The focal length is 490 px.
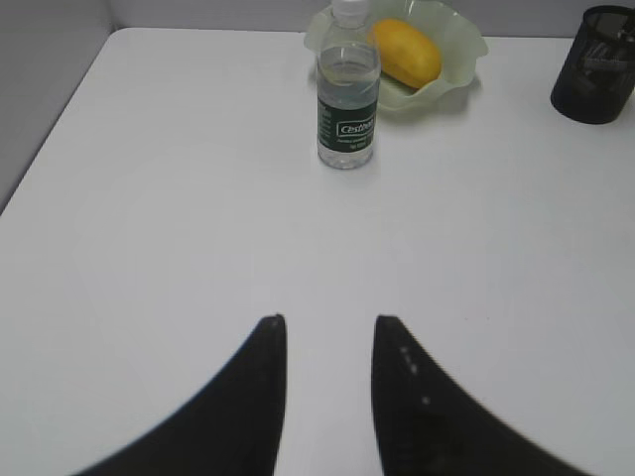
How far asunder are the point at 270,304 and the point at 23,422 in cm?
18.8

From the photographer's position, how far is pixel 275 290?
0.410 metres

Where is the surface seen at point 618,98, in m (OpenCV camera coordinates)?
(0.330, -0.133, 0.541)

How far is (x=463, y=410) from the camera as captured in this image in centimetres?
7.8

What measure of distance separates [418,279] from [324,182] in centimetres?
14.0

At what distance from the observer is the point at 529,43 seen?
0.681 m

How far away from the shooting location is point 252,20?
676 mm

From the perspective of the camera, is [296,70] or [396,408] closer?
[396,408]

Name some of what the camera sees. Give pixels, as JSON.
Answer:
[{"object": "water bottle", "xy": [347, 94]}]

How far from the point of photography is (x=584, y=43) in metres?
0.522

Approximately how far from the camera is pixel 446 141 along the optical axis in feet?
1.772

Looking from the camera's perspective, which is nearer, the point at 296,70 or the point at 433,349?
the point at 433,349

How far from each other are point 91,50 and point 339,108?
1.238 feet

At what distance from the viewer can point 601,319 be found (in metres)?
0.398

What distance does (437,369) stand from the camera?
9.3 cm

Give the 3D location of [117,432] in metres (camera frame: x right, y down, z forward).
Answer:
(-0.135, 0.144, 0.333)

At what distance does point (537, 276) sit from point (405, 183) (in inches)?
5.91

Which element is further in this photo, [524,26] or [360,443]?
[524,26]
